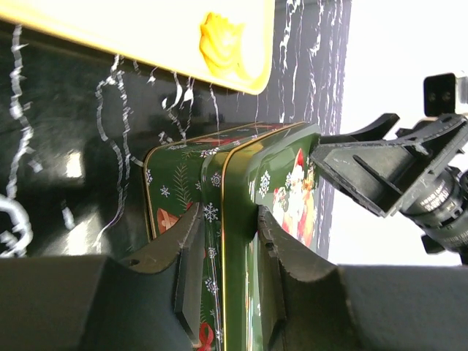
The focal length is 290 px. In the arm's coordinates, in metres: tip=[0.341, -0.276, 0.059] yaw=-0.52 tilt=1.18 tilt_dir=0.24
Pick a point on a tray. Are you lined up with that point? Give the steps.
Tray: pixel (156, 33)
Spot straight below the gripper: (231, 215)
Error right in the image: about 0.003 m
Error up in the image: about 0.097 m
Image right, in the arm's axes = (cos(yaw), sin(yaw)) = (cos(-0.52), sin(-0.52)) = (0.868, -0.497)
Image up, in the arm's axes = (-sin(yaw), cos(yaw)) = (0.497, 0.868)
Move = error right * image right + error up * image up = 0.003 * (0.868, -0.497) + 0.097 * (0.497, 0.868) = (0.051, 0.083) m
Goal = tip + move = (0.341, -0.276) + (0.051, 0.083) = (0.392, -0.193) m
Distance to move = sqrt(0.051^2 + 0.083^2) = 0.097 m
Lined up (within 0.02 m)? 0.097 >= 0.02, so no
